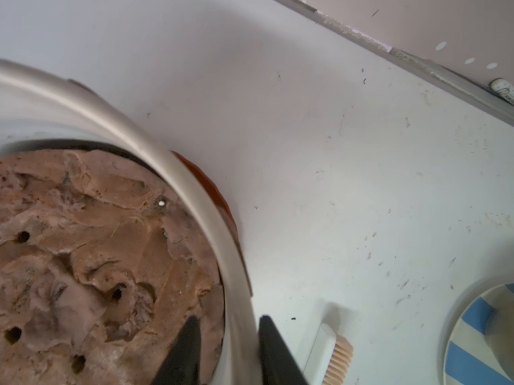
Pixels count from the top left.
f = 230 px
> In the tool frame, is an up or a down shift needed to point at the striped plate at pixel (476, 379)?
down
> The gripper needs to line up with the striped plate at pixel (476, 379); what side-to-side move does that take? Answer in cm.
right 31.5 centimeters
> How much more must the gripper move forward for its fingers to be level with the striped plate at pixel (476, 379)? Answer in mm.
approximately 101 millimeters
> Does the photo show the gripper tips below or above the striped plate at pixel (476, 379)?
above
